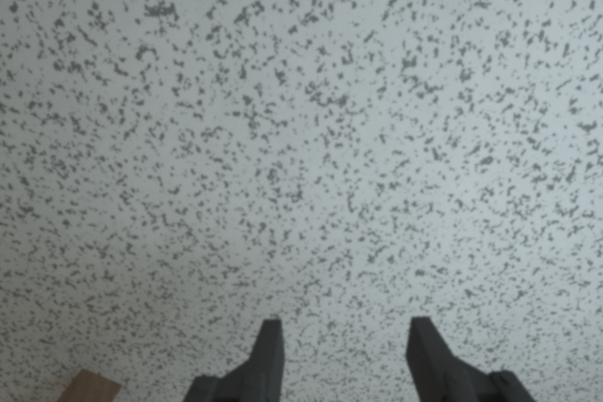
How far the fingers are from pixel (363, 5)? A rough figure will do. about 0.16 m
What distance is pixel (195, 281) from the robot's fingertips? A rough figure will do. about 0.15 m
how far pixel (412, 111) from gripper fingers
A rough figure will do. about 0.13 m
